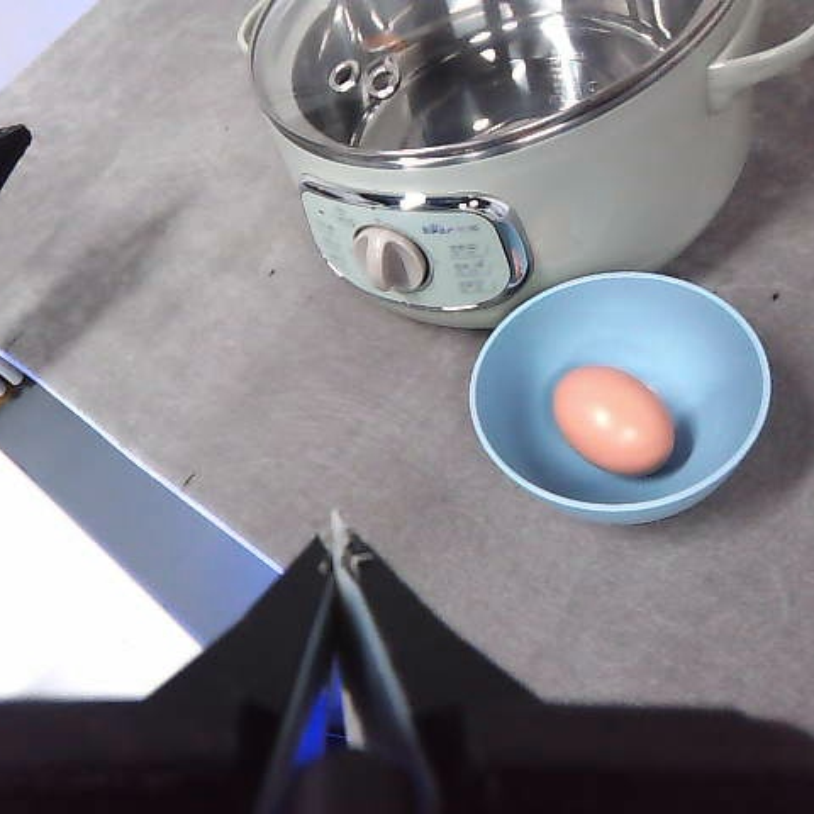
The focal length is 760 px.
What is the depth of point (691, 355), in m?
0.35
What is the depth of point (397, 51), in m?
0.45
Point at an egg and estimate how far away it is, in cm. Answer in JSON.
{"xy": [616, 421], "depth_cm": 33.3}
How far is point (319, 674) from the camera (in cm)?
10.6
